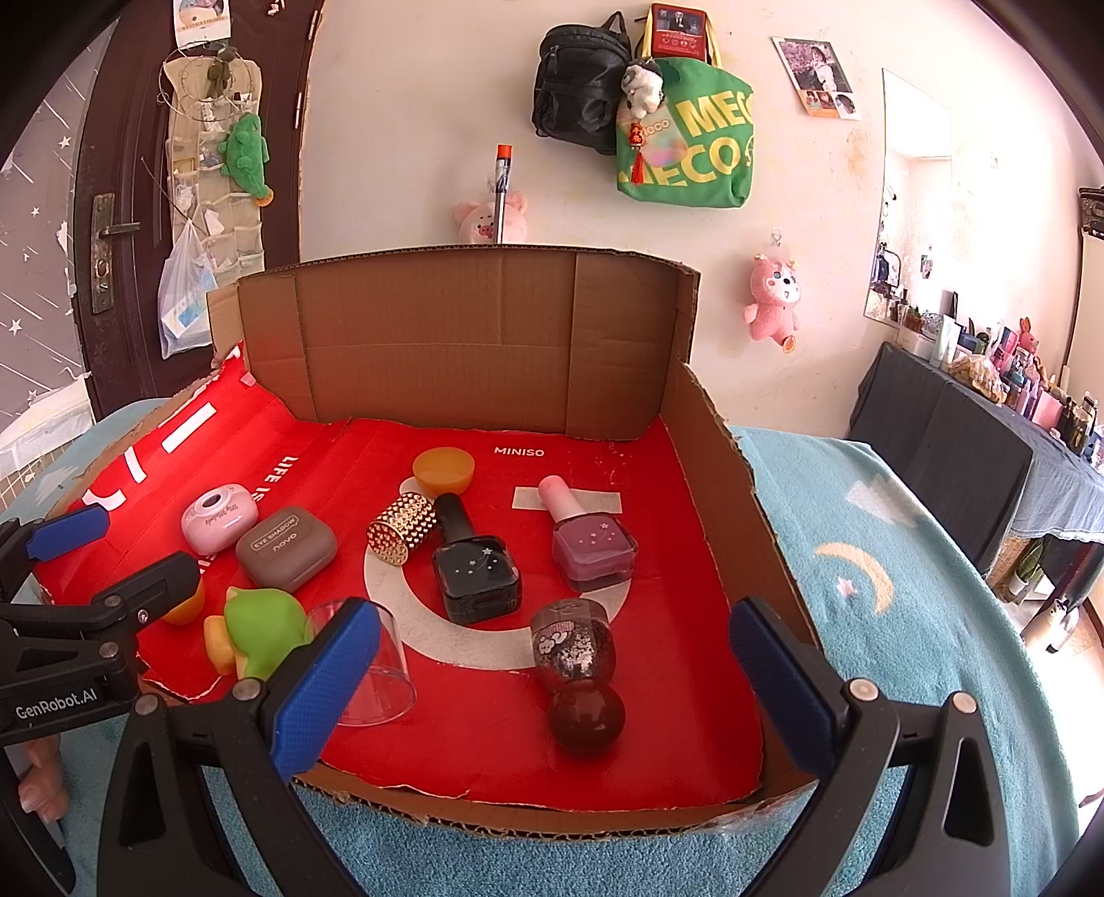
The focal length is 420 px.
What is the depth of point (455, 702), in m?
0.142
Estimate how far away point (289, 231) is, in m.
0.956
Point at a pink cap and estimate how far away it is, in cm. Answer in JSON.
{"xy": [553, 490], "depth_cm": 23.6}
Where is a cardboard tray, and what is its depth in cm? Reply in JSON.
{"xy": [577, 341], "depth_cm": 27.3}
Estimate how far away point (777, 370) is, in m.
1.081
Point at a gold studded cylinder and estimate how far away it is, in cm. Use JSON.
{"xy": [404, 524], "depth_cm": 19.3}
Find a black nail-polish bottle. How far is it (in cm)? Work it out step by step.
Position in the image: (477, 571)
Edge pixels: (433, 565), (504, 545)
Apparent size = √((504 − 433)² + (565 − 545)²) = 74 px
True size ≈ 3.3 cm
Distance = focal length × true size / apparent size = 420 × 3.3 / 74 = 18.7 cm
